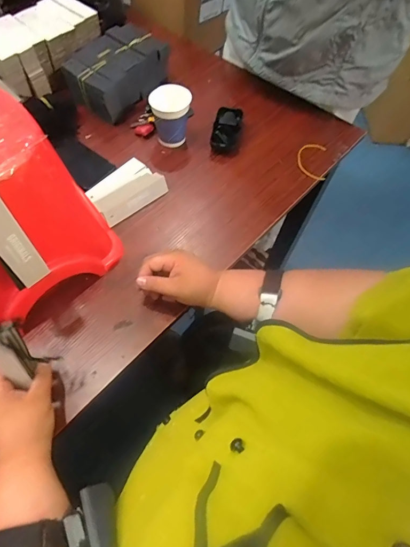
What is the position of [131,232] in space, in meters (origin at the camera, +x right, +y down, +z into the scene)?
(-0.127, -0.070, 0.595)

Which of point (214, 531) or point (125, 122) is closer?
point (214, 531)

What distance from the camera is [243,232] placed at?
619 mm

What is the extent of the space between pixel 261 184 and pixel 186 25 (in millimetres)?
536

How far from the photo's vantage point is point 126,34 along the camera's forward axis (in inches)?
29.51

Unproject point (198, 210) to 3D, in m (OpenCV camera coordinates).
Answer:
(-0.013, -0.110, 0.615)

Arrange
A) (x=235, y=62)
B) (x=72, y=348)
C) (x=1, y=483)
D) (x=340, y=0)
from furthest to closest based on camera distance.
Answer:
(x=235, y=62) > (x=340, y=0) > (x=72, y=348) > (x=1, y=483)

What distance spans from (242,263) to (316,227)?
0.480 m

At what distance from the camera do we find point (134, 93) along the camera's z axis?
2.338ft

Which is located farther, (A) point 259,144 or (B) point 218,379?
(A) point 259,144

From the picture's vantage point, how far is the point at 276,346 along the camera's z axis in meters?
0.280

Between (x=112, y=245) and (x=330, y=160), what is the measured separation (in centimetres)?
45.7

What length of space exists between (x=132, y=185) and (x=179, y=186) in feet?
0.285

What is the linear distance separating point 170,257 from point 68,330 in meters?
0.184

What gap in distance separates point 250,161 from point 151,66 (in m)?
0.296

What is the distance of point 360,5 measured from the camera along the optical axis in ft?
1.863

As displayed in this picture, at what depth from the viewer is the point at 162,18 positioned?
910 mm

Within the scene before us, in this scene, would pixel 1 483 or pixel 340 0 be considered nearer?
pixel 1 483

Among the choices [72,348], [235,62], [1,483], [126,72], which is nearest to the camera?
[1,483]

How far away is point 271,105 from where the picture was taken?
0.782 m

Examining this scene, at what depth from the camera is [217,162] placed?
0.680 metres

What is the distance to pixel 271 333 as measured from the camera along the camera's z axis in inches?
11.40

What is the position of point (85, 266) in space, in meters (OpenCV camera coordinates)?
(-0.174, -0.010, 0.503)
